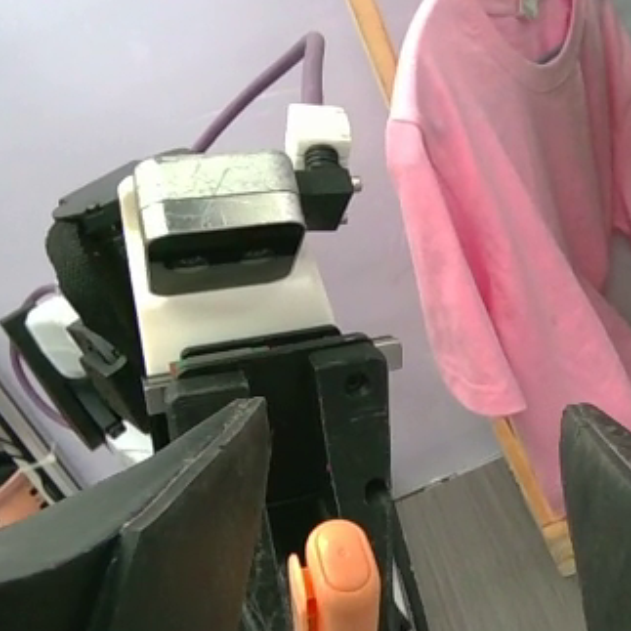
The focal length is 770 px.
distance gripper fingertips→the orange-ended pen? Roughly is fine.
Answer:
The gap is 4 cm.
